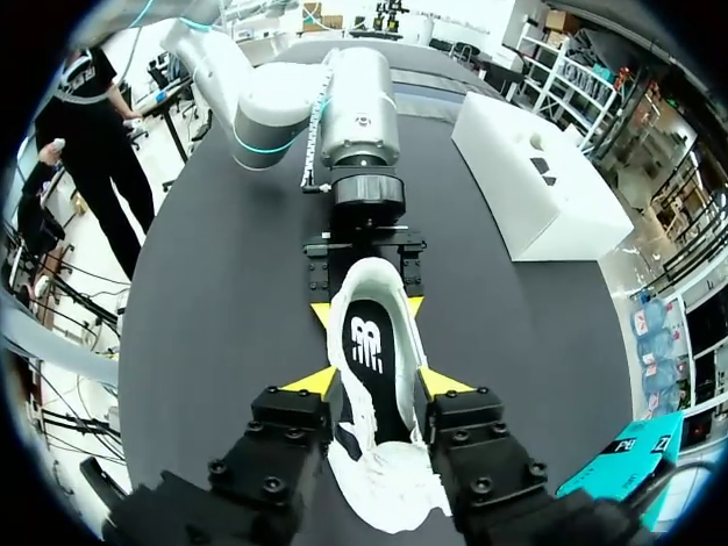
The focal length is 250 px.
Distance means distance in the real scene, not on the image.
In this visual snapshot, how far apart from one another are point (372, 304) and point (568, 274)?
15.78 inches

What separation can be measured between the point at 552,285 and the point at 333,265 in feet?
1.240

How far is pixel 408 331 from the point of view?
22.3cm

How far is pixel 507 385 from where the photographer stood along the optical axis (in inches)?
10.33

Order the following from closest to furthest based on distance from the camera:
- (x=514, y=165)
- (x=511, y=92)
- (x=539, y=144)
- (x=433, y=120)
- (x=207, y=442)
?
(x=207, y=442), (x=514, y=165), (x=539, y=144), (x=433, y=120), (x=511, y=92)

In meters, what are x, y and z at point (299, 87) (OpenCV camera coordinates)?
(-0.079, -0.216, 0.218)

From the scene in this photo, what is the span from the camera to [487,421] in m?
0.068

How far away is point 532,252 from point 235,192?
1.746 feet

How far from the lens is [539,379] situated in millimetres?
264

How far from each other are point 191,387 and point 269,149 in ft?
1.087

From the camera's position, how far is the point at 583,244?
1.000 feet

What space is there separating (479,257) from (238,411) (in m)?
0.406

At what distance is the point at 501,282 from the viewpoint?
1.102ft

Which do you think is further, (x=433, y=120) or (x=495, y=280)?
(x=433, y=120)

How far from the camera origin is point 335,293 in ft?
0.866

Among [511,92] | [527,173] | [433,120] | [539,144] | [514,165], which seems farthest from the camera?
[511,92]

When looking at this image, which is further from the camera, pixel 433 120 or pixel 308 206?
pixel 433 120

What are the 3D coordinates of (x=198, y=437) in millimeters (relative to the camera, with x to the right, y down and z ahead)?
(-218, 207, 205)

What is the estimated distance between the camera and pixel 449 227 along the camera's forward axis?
380 mm

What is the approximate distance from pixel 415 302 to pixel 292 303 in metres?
0.154

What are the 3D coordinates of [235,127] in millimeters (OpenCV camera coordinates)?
(-174, -194, 250)

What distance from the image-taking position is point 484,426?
6.5 cm

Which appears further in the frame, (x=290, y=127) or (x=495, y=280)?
(x=495, y=280)
